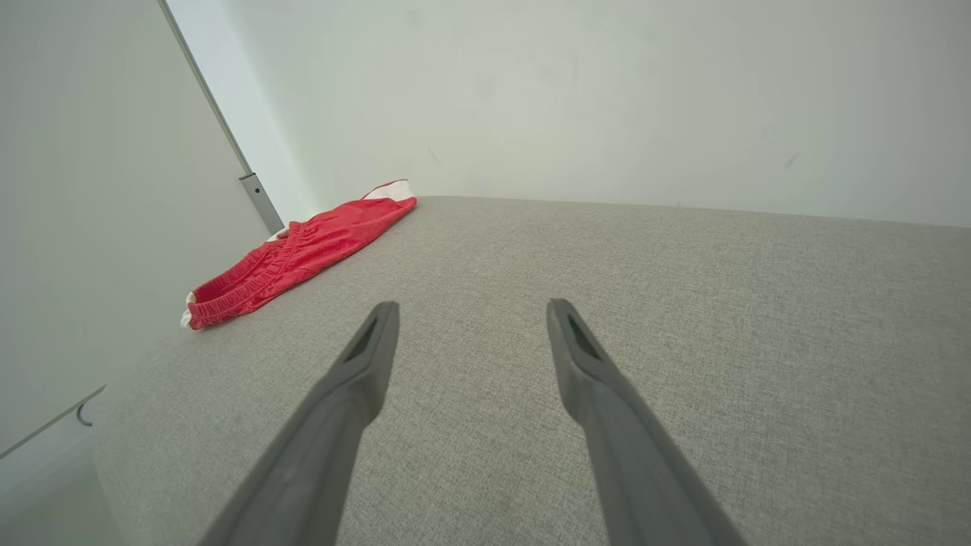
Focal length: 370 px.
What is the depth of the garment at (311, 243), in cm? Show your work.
Physical span ≈ 31.7 cm
Edge pixels: (182, 318), (409, 187)
Span in pixels = √((409 − 182)² + (318 − 187)²) = 262 px
Depth = focal length × physical span / span in pixels = 370 × 31.7 / 262 = 44.8 cm
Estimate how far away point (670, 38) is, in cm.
42.6
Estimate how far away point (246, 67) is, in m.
0.915
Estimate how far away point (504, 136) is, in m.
0.629
